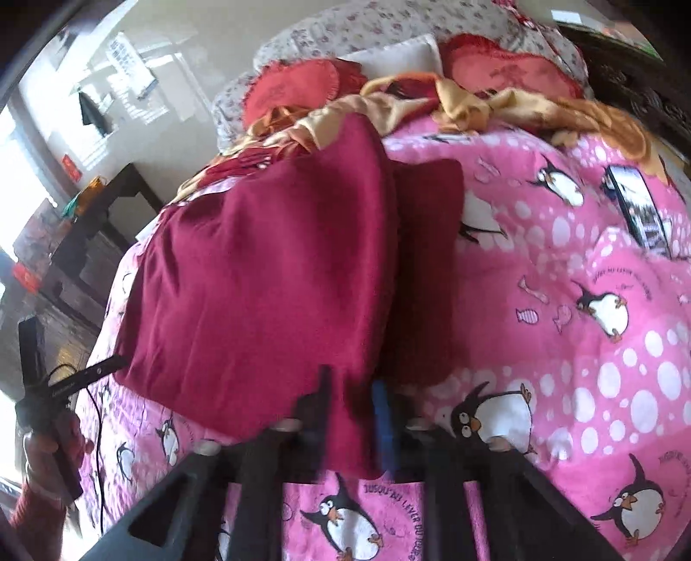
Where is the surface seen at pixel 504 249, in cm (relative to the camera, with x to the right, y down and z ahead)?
(10.2, -3.7, 14.8)

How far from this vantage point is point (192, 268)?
207 millimetres

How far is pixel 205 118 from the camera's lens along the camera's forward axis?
3.208 ft

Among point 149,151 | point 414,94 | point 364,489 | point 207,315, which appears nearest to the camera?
point 364,489

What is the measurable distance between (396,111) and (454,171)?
0.656 ft

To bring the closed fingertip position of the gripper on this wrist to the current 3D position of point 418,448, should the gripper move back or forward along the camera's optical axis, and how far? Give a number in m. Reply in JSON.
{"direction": "back", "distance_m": 0.060}

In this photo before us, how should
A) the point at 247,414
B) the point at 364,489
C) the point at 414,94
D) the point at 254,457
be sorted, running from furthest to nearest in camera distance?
1. the point at 414,94
2. the point at 247,414
3. the point at 364,489
4. the point at 254,457

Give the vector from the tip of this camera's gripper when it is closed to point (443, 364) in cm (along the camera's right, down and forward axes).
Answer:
(4.9, -0.6, 0.2)

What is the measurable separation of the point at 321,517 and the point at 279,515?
0.112m

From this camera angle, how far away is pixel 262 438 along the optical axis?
69 millimetres

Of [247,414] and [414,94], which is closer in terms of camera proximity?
[247,414]

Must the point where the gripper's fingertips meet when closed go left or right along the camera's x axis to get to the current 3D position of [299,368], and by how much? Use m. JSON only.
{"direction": "left", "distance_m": 0.029}

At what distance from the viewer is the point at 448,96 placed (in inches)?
9.22

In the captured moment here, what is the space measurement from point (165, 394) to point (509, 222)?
1.092 feet

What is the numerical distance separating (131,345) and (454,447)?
35.5cm

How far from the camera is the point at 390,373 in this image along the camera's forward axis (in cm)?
13.2

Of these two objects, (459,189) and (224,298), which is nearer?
(459,189)

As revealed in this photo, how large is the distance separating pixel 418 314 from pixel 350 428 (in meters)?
0.066

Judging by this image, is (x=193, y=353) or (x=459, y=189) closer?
(x=459, y=189)

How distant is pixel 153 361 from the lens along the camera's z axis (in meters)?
0.218

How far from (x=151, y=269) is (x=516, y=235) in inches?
14.66

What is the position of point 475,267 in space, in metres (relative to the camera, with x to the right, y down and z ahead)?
(0.081, -0.024, 0.152)

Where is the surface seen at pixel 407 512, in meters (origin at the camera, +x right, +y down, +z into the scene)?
(0.034, 0.115, 0.113)

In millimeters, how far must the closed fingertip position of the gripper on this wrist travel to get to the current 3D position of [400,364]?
27

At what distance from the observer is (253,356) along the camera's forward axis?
0.573 feet

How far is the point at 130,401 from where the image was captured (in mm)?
243

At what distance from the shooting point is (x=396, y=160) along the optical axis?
218 mm
